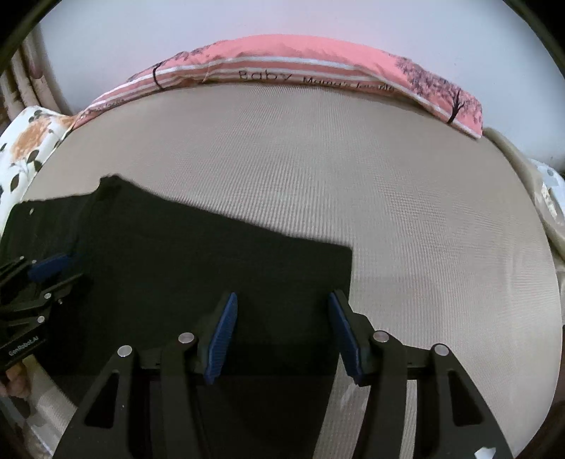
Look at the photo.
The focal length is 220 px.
Query: What's the camera depth reading for pixel x=251, y=284, in meters? Leave out the unit.
Result: 0.142
Query: please estimate depth for pixel x=164, y=215
I need it in meters. Leave out the unit.
Result: 0.167
Query: depth from camera for pixel x=112, y=197
I need it in meters. Leave out the unit.
Result: 0.171
Query: Does the camera see pixel x=130, y=82 from a shorter distance than pixel x=187, y=320? Yes or no?
Result: No.
